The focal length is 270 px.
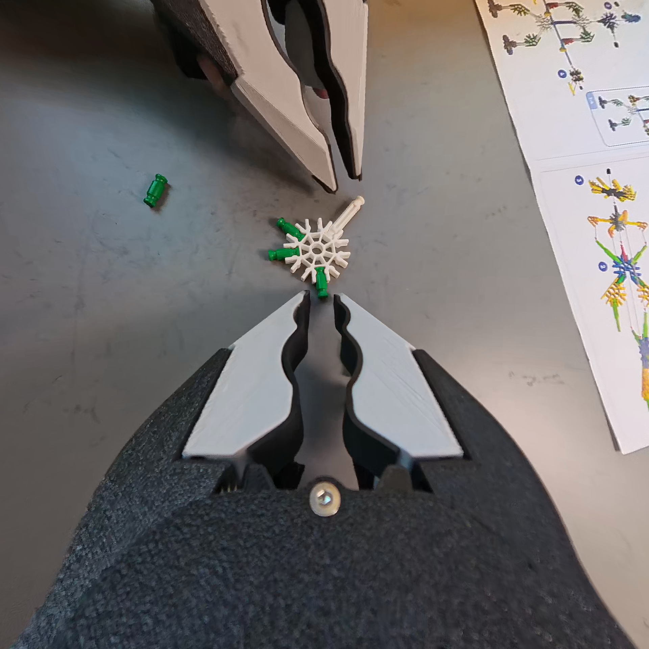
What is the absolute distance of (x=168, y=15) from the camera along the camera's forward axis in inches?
3.74

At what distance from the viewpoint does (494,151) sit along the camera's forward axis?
0.604 ft

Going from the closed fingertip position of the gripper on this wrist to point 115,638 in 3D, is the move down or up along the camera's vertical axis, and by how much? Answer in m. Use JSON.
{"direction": "down", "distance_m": 0.057}

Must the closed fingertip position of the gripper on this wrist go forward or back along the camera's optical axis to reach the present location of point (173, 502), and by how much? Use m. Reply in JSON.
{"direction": "back", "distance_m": 0.098}

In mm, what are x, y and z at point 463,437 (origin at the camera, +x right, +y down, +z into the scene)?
(34, 28, 68)

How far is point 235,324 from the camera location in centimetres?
15.0

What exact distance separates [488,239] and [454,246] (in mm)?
25

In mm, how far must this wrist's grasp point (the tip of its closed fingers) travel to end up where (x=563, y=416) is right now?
161

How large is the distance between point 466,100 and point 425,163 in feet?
0.20

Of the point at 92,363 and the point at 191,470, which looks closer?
the point at 191,470

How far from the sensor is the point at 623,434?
167mm

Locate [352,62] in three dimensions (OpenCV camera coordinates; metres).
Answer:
(0.012, -0.116, 0.121)

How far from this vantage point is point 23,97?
0.15 metres

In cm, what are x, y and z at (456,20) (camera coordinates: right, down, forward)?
(9.5, -21.8, 19.5)

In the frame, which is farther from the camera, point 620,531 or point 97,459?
point 620,531

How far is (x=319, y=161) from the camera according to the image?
13.8 cm

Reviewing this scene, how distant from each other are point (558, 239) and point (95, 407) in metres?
0.29

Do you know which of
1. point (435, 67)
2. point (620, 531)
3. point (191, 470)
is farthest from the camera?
point (435, 67)

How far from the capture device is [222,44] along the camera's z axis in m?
0.10

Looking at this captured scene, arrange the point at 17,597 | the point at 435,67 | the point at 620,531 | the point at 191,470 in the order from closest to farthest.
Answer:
the point at 191,470
the point at 17,597
the point at 620,531
the point at 435,67

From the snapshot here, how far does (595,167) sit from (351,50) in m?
0.19

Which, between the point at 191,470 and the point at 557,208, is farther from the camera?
the point at 557,208

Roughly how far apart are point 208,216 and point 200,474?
0.464 feet

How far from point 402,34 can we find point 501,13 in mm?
82

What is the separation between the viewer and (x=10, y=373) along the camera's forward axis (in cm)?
13.4

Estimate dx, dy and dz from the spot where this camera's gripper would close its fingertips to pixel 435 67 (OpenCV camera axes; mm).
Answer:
(77, -163, 35)

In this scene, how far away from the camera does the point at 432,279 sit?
16.7cm
